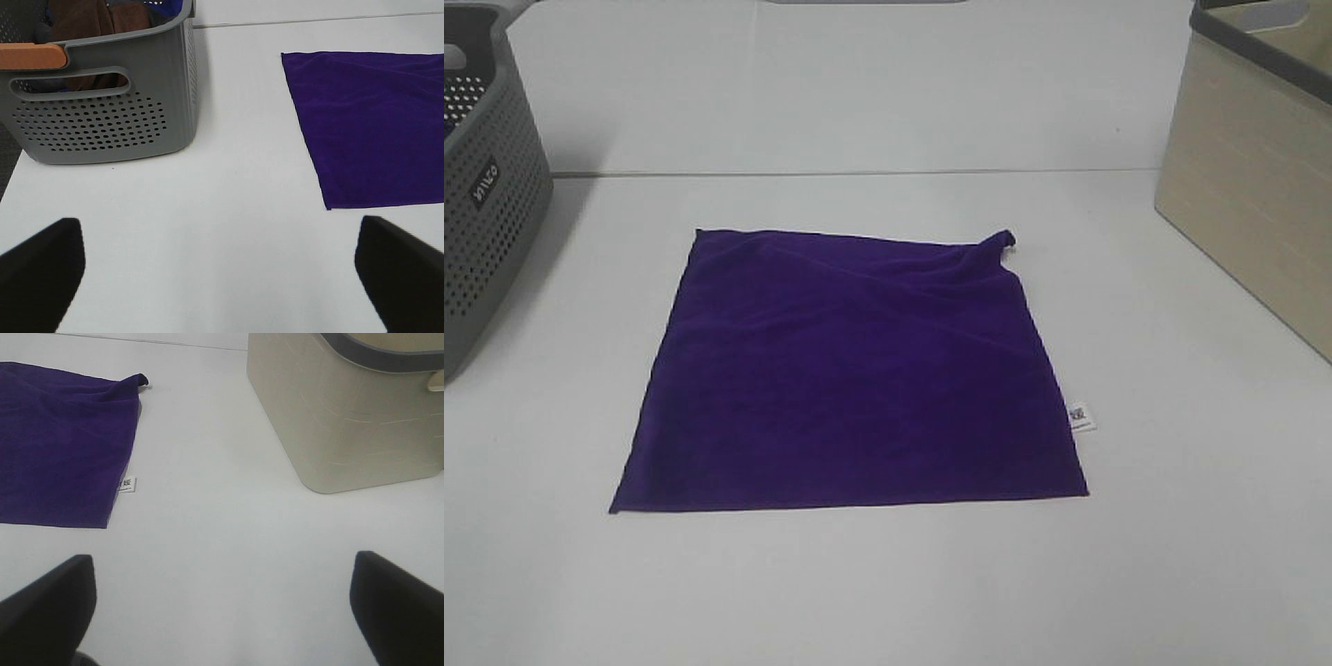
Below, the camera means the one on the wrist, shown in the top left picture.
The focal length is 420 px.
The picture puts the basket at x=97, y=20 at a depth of 452 millimetres.
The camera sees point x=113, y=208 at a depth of 387 millimetres.
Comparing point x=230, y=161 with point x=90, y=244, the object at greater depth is point x=230, y=161.
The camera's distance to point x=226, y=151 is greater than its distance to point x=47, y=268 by 338 millimetres.
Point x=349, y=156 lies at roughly 420 millimetres from the camera.
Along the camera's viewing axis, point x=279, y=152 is 430 millimetres out.
